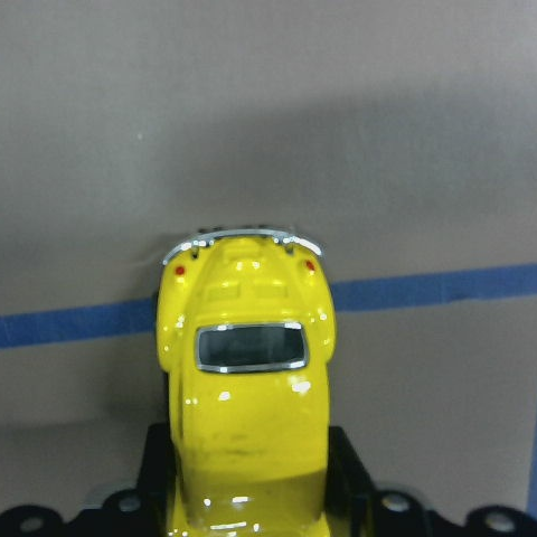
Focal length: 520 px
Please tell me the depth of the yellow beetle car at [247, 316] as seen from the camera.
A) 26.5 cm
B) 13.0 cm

B

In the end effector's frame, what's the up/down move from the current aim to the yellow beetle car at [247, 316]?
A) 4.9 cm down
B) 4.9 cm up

B

